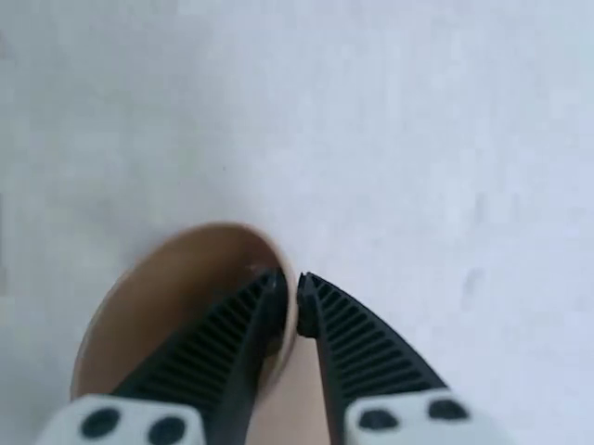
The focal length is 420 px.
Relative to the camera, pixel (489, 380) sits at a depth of 225 millimeters.
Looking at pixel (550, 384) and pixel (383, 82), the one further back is pixel (550, 384).
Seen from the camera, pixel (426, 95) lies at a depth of 171 millimeters.
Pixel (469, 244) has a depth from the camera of 196 millimeters.
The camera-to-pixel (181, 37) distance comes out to 162 millimeters.
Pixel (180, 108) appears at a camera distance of 172 millimeters.
